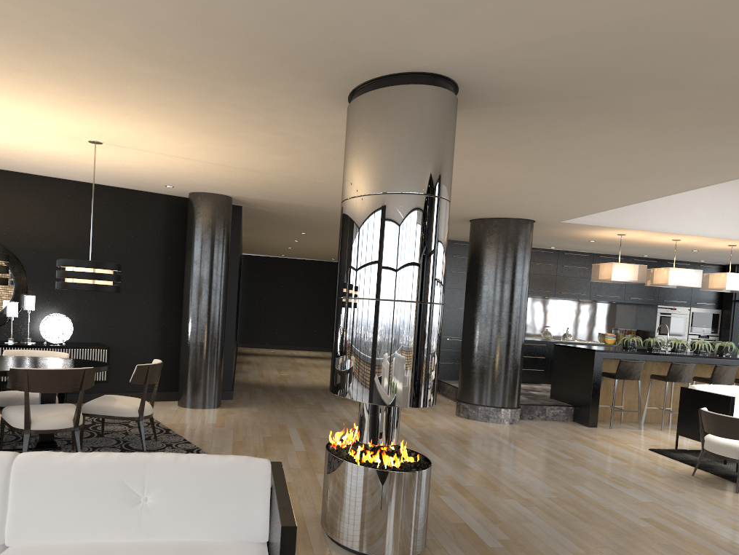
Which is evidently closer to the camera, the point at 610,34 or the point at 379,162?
the point at 610,34

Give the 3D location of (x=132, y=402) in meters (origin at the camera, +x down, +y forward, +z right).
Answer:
(1.14, 5.79, -2.17)

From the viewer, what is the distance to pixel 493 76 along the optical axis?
362 centimetres

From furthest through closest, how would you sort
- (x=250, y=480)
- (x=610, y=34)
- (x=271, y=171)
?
1. (x=271, y=171)
2. (x=610, y=34)
3. (x=250, y=480)

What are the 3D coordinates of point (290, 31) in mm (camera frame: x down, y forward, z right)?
(-1175, 3220, -382)

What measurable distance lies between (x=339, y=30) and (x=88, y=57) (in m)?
1.55

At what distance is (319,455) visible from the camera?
19.7 ft

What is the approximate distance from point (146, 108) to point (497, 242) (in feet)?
17.0

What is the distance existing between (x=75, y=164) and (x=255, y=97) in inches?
142

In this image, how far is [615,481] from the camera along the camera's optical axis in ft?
18.9

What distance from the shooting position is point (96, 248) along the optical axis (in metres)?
8.08

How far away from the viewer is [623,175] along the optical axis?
5.72 m

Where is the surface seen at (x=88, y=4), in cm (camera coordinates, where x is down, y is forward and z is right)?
(-124, 308, -129)

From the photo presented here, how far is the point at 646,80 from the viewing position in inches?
139

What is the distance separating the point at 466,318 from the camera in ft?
29.2

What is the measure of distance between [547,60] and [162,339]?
659cm

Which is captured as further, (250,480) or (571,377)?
(571,377)

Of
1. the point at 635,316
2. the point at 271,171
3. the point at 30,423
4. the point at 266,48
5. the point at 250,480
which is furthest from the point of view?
the point at 635,316

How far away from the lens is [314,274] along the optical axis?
63.5 ft

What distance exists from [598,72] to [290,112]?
2.05m

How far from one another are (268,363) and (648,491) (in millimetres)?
10240

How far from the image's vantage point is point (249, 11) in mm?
3033

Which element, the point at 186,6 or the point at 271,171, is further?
the point at 271,171
